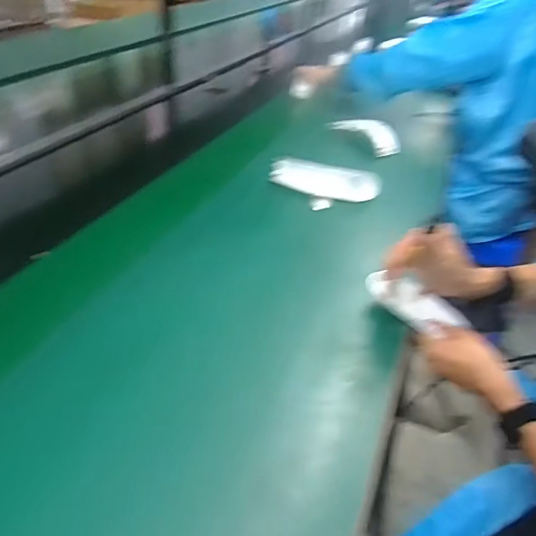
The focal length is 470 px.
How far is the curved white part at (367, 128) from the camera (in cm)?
110.4
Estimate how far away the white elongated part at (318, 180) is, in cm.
91.6
